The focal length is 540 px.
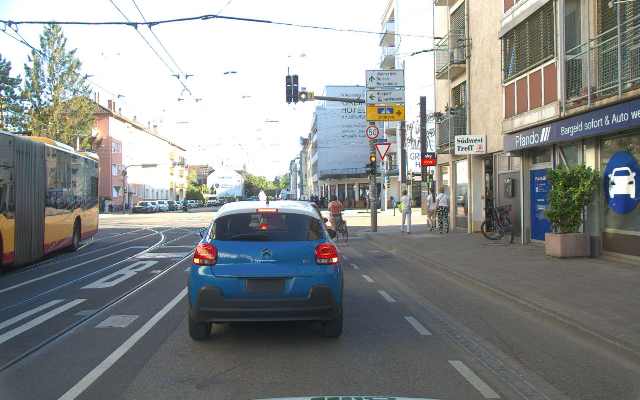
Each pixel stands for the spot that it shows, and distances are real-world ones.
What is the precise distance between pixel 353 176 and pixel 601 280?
58625 millimetres

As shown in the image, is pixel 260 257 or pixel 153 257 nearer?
pixel 260 257

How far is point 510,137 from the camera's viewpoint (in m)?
14.7

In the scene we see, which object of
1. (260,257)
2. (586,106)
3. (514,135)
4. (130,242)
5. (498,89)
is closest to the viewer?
(260,257)

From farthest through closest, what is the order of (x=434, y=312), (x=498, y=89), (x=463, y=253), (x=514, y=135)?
(x=498, y=89), (x=514, y=135), (x=463, y=253), (x=434, y=312)

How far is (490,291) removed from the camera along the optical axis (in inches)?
342

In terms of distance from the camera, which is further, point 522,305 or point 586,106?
point 586,106

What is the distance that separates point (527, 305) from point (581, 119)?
216 inches

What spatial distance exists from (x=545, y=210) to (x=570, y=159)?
1.60m

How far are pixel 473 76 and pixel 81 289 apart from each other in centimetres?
1449

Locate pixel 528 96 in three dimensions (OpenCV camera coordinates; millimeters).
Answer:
(5047, -2361, 13340)

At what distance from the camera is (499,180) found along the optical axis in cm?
1681

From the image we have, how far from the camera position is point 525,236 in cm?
1483

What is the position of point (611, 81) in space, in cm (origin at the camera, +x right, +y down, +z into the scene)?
(581, -223, 1092)

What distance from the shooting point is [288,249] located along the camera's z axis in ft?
18.3

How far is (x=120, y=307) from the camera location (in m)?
7.69

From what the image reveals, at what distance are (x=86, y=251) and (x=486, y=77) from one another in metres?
13.5

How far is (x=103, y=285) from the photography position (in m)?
9.59

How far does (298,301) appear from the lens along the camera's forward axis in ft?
17.9

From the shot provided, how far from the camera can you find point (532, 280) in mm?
8815

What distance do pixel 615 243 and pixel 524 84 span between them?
4.58 meters

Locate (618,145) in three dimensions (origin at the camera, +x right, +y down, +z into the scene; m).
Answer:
(6.24, -1.04, 11.46)

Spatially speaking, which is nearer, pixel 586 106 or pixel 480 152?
pixel 586 106
